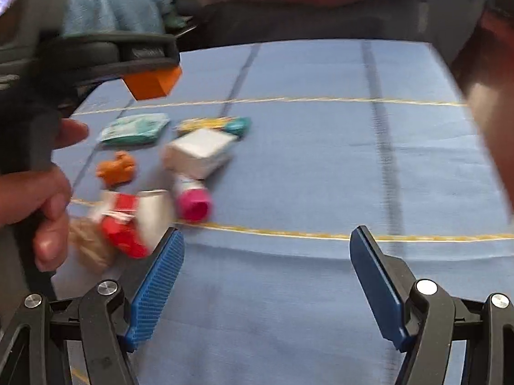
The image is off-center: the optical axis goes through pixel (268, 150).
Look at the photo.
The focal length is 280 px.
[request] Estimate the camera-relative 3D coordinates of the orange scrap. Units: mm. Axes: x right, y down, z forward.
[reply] (-148, 11, 251)
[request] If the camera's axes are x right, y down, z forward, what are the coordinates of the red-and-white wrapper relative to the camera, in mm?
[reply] (-97, 45, 174)
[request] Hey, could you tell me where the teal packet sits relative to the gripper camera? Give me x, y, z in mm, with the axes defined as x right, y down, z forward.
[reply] (-150, -33, 296)
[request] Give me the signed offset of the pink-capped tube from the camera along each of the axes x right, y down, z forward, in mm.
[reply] (-54, 31, 201)
